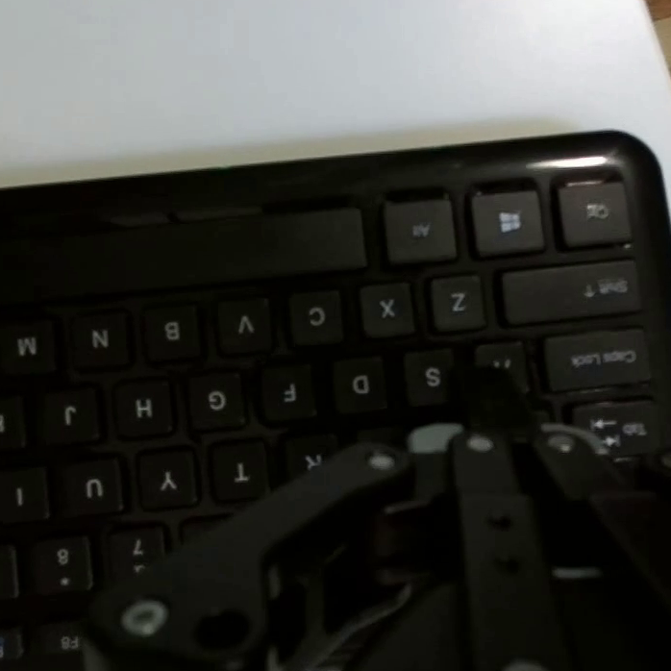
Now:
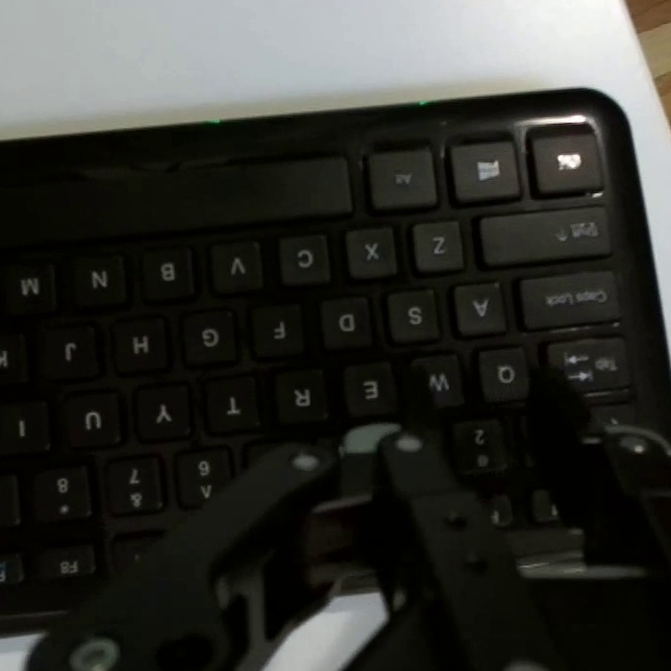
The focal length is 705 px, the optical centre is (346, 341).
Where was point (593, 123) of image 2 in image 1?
[622, 168]
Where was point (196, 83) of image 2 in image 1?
[201, 123]
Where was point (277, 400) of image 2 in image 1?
[287, 466]
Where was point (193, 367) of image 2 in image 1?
[199, 432]
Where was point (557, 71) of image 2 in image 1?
[581, 108]
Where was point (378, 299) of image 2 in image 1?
[394, 359]
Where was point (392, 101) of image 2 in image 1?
[409, 142]
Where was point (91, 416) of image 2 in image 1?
[92, 484]
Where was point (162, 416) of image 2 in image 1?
[167, 484]
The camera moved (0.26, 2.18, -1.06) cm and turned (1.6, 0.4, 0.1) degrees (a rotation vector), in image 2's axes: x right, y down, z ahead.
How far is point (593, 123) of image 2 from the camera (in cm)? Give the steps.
In image 1: (622, 168)
Lens distortion: small
Without the rotation = (622, 168) rotated by (-1.6, -0.4, -0.1) degrees = (614, 189)
Parallax in y = 189 - 123 = 66 px
Pixels from centre = 189 - 341 = -152 px
Depth = (focal length * move down - pixels from centre * move ahead) / parallax = (705 * 2.18 - (-152) * (-1.06)) / 66 = (1536.9 - 161.12) / 66 = 1375.78 / 66 = 20.8 cm
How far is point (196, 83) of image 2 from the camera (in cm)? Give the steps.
In image 1: (201, 123)
Lens distortion: small
Without the rotation = (201, 123) rotated by (-1.6, -0.4, -0.1) degrees = (197, 144)
Parallax in y = 144 - 83 = 61 px
Pixels from centre = 144 - 341 = -197 px
Depth = (focal length * move down - pixels from centre * move ahead) / parallax = (705 * 2.18 - (-197) * (-1.06)) / 61 = (1536.9 - 208.82) / 61 = 1328.08 / 61 = 21.8 cm
